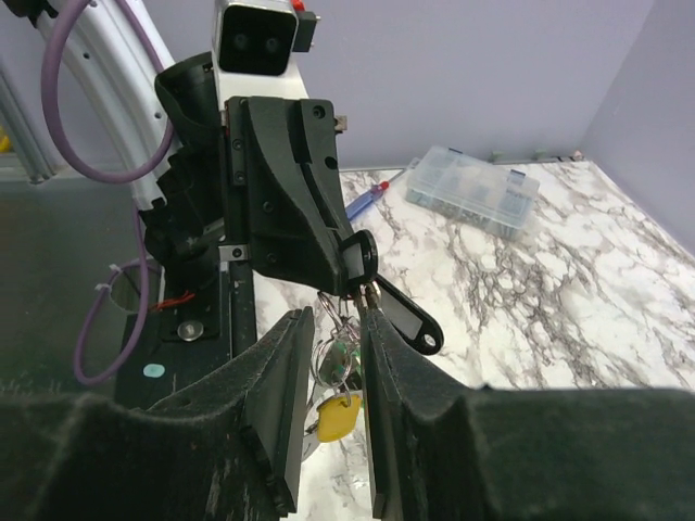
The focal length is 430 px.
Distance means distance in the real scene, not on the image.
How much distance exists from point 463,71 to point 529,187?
0.236 m

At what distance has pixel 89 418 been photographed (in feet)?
0.123

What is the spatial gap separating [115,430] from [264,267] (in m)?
0.209

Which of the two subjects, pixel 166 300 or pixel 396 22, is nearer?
pixel 166 300

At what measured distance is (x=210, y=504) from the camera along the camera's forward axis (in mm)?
63

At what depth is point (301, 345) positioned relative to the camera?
132 mm

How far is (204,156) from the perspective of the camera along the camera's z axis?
1.148ft

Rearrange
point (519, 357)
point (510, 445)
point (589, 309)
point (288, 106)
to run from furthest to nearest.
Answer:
point (589, 309) → point (519, 357) → point (288, 106) → point (510, 445)

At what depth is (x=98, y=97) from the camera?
1.285 ft

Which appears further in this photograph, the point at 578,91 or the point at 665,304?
the point at 578,91

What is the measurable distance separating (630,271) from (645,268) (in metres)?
0.030

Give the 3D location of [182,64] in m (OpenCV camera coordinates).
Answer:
(-0.114, -0.136, 0.288)

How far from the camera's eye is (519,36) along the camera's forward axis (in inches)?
28.39

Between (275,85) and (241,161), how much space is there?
5.4 centimetres

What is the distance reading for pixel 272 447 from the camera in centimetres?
9.8

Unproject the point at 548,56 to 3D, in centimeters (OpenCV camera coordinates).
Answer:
(35.8, -37.4, 76.1)

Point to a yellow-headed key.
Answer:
(339, 415)

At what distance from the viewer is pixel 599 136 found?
34.39 inches
